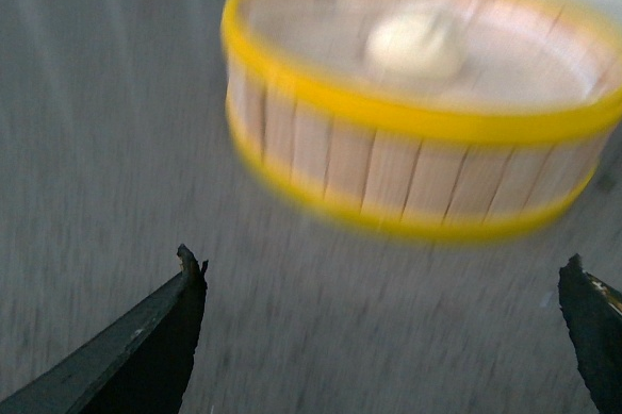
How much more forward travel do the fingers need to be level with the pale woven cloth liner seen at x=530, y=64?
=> 8.3 inches
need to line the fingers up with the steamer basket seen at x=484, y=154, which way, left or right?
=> right
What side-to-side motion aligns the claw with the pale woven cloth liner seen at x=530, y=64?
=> right: 4.7 inches
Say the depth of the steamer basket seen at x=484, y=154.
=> 6.1 inches
